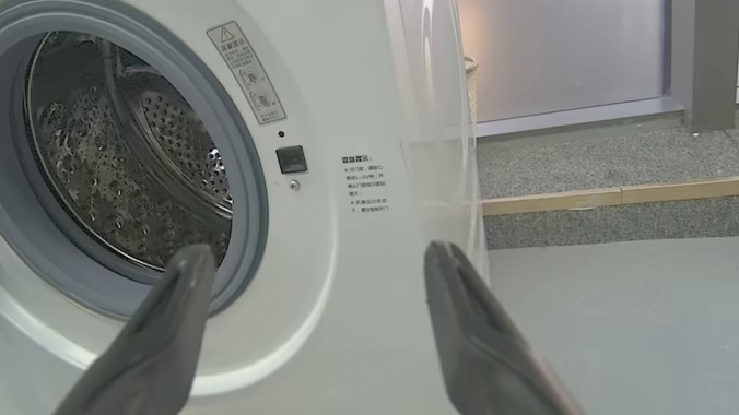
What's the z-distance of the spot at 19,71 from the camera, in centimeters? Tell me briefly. The spot at 19,71 sits 49cm from the camera.
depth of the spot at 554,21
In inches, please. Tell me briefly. In this image, the depth of the spot at 554,21 is roughly 49in.
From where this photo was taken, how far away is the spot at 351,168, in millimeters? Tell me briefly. The estimated depth of the spot at 351,168 from the camera is 400mm.
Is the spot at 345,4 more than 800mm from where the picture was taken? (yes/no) no
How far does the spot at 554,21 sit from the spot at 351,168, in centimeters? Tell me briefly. A string stretched from the spot at 351,168 to the spot at 554,21 would measure 103cm.
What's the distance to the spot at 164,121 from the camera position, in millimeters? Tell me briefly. In camera coordinates, the spot at 164,121 has a depth of 781mm.
